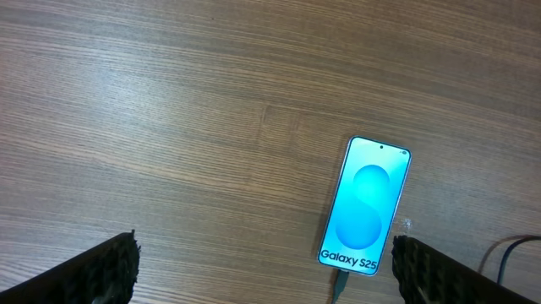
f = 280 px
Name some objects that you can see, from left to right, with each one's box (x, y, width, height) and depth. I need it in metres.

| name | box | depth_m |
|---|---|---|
| blue screen smartphone | [318, 137, 93, 138] | 0.297 |
| black charging cable | [331, 269, 18, 35] | 0.310 |

